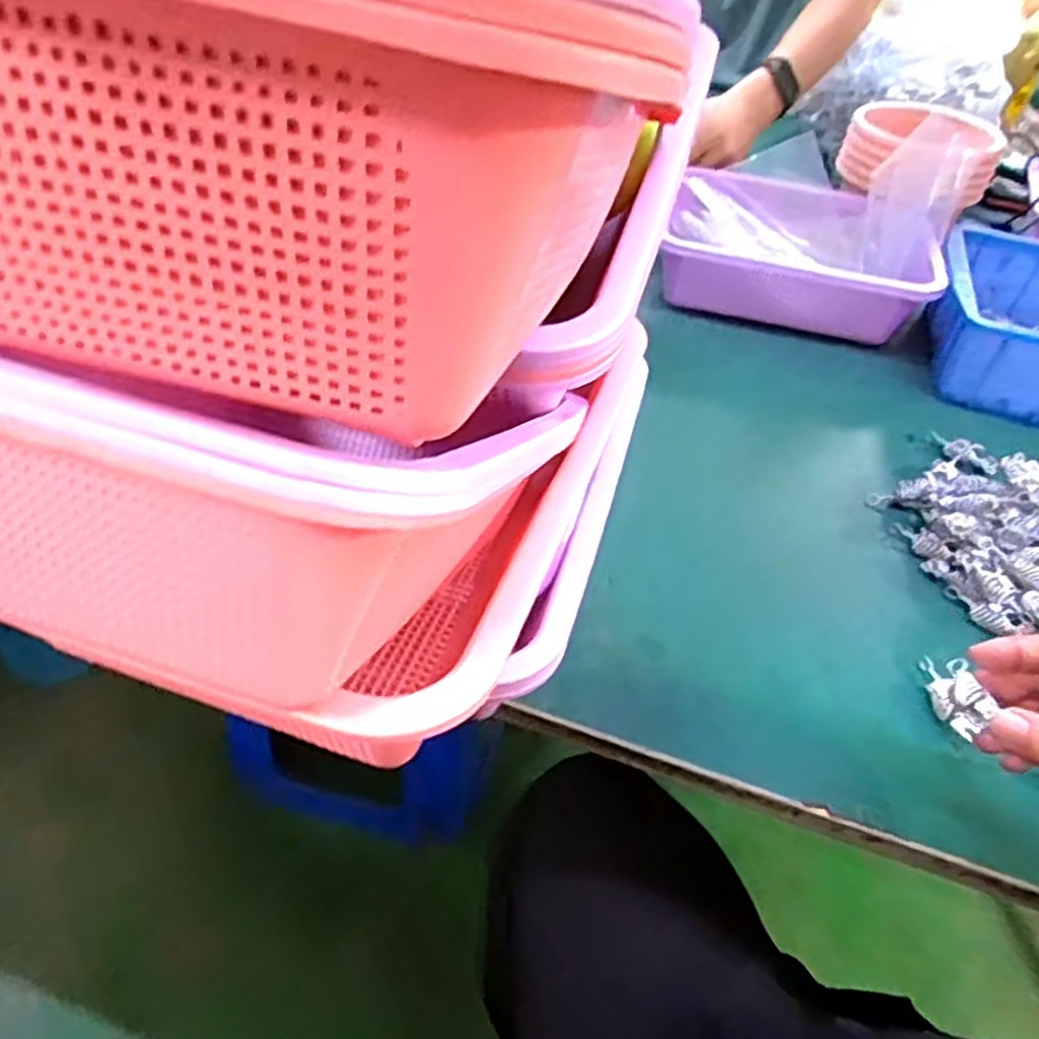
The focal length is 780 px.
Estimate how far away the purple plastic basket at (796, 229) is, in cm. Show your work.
Edges: (667, 230), (947, 285)
Physical size: about 28.7 cm
Size in the image = sqrt((947 - 667)^2 + (285 - 230)^2) = 285 px
Depth = focal length * physical size / size in the image = 780 * 28.7 / 285 = 78.5 cm
